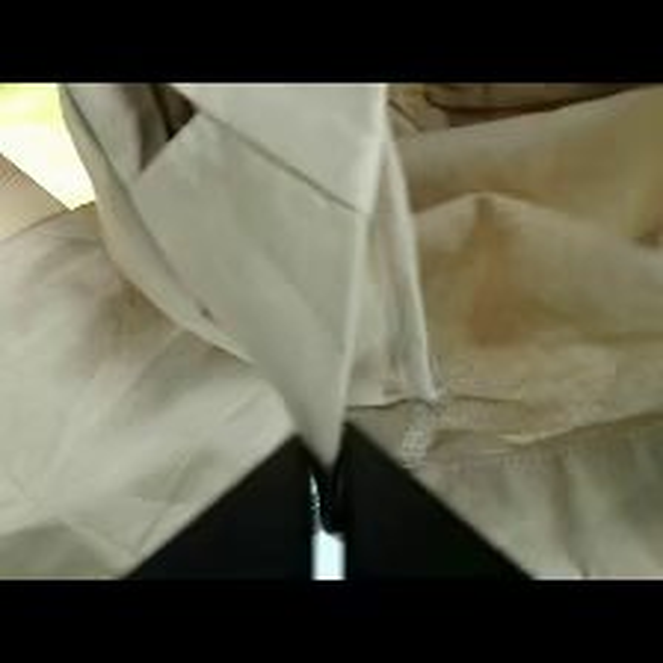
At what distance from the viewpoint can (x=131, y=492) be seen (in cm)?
19.9

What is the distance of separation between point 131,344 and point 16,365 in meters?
0.03

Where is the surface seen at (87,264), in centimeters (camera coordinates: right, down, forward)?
(-6.4, -2.3, 20.6)

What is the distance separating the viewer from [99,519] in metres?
0.20

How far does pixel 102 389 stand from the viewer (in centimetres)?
20.3

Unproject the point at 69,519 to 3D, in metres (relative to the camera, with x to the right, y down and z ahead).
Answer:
(-0.066, 0.049, 0.195)

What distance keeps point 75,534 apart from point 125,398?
3.9cm

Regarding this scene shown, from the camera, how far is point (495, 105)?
0.24 m

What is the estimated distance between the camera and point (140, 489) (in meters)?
0.20

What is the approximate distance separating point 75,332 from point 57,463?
0.04m

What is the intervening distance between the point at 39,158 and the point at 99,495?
0.315ft

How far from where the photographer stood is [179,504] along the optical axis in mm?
202

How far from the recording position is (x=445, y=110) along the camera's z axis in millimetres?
242

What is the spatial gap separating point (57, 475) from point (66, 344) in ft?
0.12

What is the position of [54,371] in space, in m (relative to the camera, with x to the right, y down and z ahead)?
(-0.072, 0.008, 0.201)

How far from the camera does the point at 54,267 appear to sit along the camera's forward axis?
204 millimetres

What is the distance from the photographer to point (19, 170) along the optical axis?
0.646ft

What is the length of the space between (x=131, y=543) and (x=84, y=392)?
44mm
